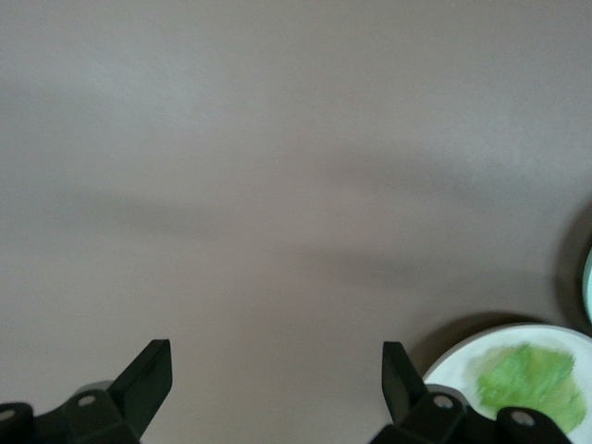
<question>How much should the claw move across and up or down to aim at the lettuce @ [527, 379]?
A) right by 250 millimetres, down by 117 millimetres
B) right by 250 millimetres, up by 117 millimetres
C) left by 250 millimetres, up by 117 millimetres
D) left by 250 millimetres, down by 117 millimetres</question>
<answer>A</answer>
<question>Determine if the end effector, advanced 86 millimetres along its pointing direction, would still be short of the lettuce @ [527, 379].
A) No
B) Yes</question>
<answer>B</answer>
